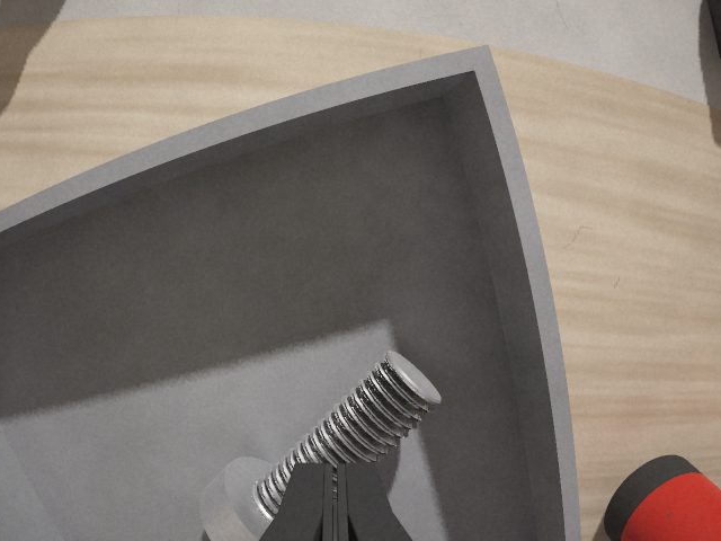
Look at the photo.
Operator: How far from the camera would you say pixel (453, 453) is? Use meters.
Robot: 0.151
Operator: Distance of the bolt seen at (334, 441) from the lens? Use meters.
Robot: 0.121
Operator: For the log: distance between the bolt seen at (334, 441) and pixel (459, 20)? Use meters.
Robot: 0.122
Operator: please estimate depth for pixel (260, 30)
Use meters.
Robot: 0.129
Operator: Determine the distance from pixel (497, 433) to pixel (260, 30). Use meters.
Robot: 0.143
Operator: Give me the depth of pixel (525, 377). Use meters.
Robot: 0.132
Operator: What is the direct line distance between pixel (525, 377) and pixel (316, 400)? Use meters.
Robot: 0.062
